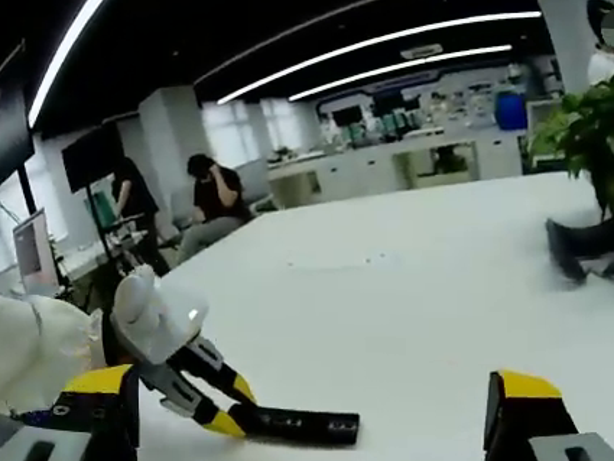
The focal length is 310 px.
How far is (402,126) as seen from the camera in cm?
446.1

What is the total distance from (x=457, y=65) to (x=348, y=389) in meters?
5.397

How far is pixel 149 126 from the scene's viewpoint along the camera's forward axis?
12.318 ft

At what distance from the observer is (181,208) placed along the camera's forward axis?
2.897 m

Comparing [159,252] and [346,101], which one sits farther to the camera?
[346,101]

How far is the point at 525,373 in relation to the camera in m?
0.243

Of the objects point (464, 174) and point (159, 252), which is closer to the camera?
point (159, 252)

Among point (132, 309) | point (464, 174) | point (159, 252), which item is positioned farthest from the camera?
point (464, 174)

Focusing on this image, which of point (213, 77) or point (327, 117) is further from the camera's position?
point (327, 117)

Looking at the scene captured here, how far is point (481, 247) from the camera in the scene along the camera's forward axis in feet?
1.755

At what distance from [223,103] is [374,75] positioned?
103.83 inches

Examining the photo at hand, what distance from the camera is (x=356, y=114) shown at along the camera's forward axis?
4821 millimetres

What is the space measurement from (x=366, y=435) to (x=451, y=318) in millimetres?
210

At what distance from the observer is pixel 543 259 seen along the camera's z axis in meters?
0.416

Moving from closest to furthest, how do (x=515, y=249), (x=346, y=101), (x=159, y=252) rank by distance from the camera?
(x=515, y=249) → (x=159, y=252) → (x=346, y=101)

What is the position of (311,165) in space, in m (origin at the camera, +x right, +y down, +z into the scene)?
(0.042, -0.633, 2.928)

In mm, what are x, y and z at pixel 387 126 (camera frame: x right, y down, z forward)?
(1290, -1661, 4554)

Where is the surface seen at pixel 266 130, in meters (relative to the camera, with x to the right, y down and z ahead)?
(-0.715, -1.753, 5.139)

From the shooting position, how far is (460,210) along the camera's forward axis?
75.8cm

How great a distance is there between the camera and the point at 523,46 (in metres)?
3.192

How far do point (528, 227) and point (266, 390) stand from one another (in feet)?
1.974

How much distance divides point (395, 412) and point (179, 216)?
2991 mm

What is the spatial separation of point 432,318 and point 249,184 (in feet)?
7.116
